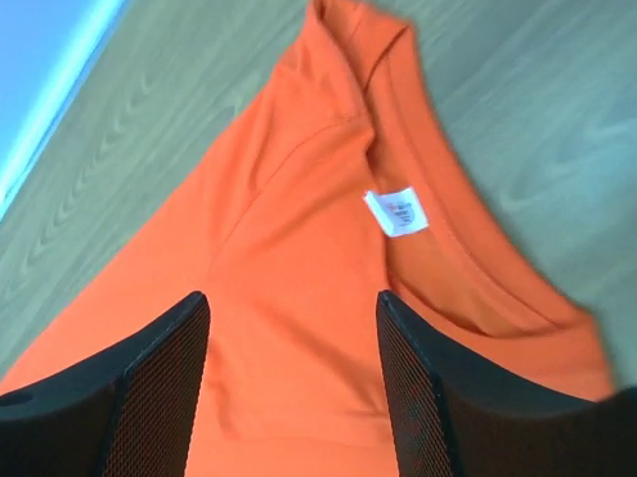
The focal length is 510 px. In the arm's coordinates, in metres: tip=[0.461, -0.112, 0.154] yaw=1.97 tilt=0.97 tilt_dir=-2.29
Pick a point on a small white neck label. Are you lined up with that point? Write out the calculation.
Small white neck label: pixel (399, 214)
Going straight down, the gripper lands at: (440, 264)
Error right in the picture ≈ -0.019 m
Error up in the picture ≈ 0.027 m
Picture right, in the arm's axes = (cos(yaw), sin(yaw)) = (cos(1.97), sin(1.97)) = (-0.389, 0.921)
Picture up, in the arm's axes = (-sin(yaw), cos(yaw)) = (-0.921, -0.389)
Move = error right × picture right + error up × picture up = -0.019 × (-0.389, 0.921) + 0.027 × (-0.921, -0.389) = (-0.017, -0.028) m
Goal = tip + move = (0.461, -0.112) + (-0.017, -0.028) = (0.444, -0.140) m
Distance to move = √((-0.017)² + (-0.028)²) = 0.033 m
Lined up (within 0.02 m)? 0.033 ≥ 0.02, so no
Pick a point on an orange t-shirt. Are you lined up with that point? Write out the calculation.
Orange t-shirt: pixel (270, 228)
Going straight down, the gripper lands at: (440, 264)
Error right in the picture ≈ -0.103 m
Error up in the picture ≈ 0.018 m
Picture right, in the arm's axes = (cos(yaw), sin(yaw)) = (cos(1.97), sin(1.97)) = (-0.389, 0.921)
Picture up, in the arm's axes = (-sin(yaw), cos(yaw)) = (-0.921, -0.389)
Move = error right × picture right + error up × picture up = -0.103 × (-0.389, 0.921) + 0.018 × (-0.921, -0.389) = (0.023, -0.102) m
Goal = tip + move = (0.461, -0.112) + (0.023, -0.102) = (0.484, -0.214) m
Distance to move = √(0.023² + (-0.102)²) = 0.105 m
Lined up (within 0.02 m)? 0.105 ≥ 0.02, so no
